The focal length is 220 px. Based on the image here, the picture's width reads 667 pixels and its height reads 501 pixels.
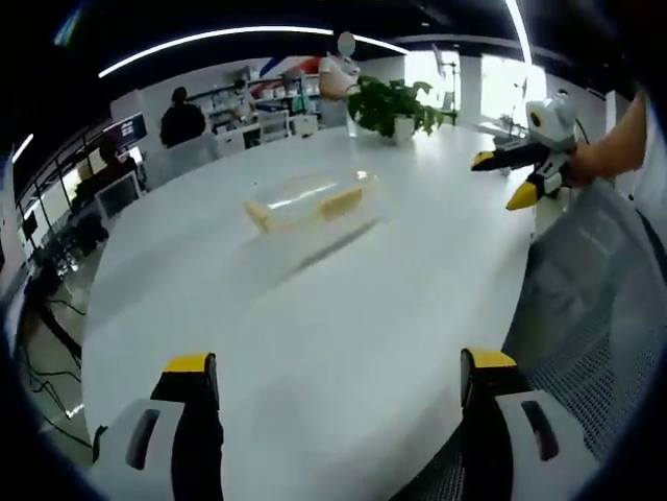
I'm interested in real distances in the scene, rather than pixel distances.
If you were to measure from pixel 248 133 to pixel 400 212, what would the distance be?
9.578ft

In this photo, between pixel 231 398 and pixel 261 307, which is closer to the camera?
pixel 231 398

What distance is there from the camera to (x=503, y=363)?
0.072 metres

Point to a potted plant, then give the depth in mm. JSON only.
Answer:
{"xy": [394, 104], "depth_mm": 644}

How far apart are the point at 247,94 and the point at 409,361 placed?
202.19 inches

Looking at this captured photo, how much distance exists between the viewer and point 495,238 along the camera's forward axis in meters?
0.293

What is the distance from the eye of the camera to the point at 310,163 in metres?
0.624

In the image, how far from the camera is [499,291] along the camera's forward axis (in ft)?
0.699

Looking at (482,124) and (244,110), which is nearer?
(244,110)

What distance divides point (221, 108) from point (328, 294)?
17.381 feet

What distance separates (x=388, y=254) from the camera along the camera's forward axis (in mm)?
281

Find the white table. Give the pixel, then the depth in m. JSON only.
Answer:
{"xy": [313, 313], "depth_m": 0.217}

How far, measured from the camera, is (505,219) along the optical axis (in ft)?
1.100

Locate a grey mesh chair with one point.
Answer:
[594,303]

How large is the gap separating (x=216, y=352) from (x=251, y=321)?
5.1cm

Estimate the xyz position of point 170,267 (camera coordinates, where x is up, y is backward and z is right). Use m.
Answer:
(-0.028, -0.286, -0.278)

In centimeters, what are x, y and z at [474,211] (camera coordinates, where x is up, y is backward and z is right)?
(7.5, -35.8, 25.5)

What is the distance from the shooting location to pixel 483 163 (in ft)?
0.914

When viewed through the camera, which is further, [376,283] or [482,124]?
[482,124]

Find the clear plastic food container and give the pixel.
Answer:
[311, 206]

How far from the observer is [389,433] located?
4.76 inches
